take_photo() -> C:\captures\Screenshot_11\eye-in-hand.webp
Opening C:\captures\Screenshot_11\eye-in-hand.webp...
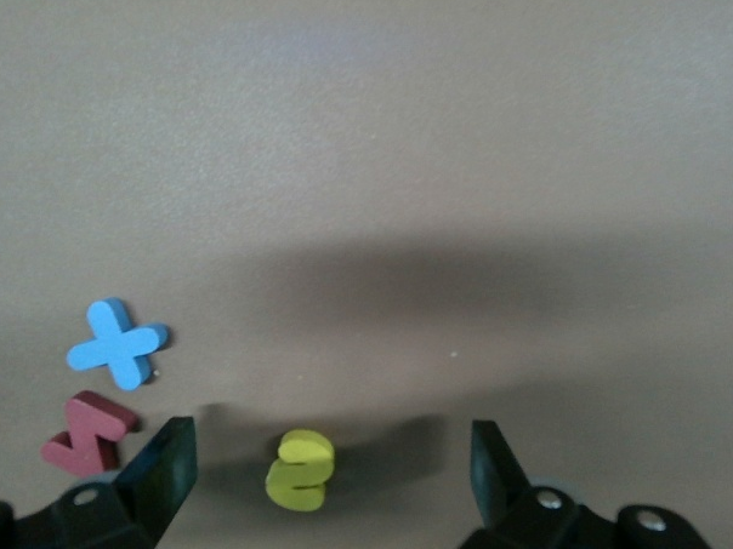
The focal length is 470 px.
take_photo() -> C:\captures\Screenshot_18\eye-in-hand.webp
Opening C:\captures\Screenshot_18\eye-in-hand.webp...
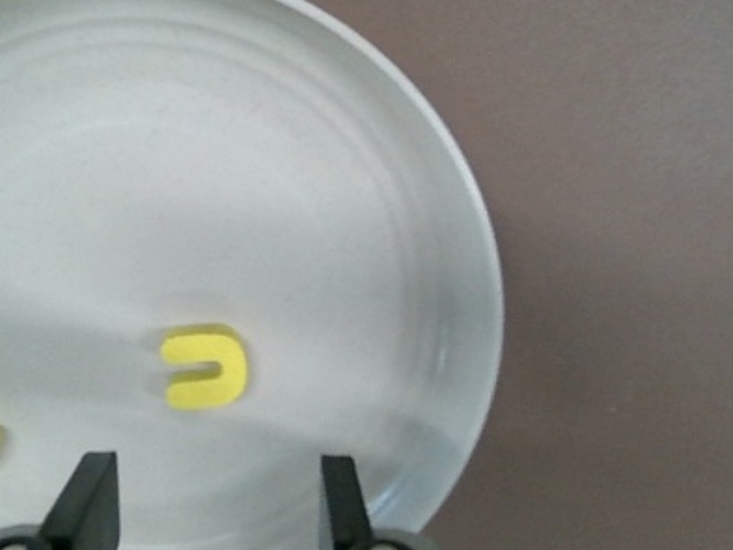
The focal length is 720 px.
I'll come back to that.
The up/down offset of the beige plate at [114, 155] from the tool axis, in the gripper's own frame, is 77 millimetres up.
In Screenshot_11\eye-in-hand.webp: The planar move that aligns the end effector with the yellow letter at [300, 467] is 11 millimetres to the left and 6 millimetres down.
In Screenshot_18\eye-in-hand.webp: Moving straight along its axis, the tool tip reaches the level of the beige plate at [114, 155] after 45 millimetres.
